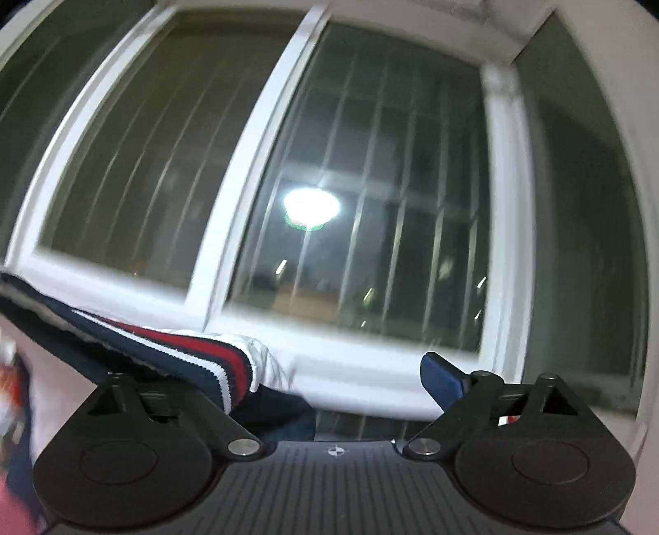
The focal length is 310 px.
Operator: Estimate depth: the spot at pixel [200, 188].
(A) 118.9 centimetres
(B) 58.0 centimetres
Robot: (B)
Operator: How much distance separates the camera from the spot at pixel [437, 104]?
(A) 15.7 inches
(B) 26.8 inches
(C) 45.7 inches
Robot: (B)
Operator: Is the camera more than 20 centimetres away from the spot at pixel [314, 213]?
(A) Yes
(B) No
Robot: (A)
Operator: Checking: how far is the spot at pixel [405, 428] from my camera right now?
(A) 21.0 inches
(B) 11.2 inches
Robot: (A)
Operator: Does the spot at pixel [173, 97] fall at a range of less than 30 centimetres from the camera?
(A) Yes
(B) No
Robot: (B)
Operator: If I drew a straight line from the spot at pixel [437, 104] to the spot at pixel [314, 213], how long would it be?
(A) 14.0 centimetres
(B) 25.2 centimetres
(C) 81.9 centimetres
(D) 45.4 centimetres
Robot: (D)
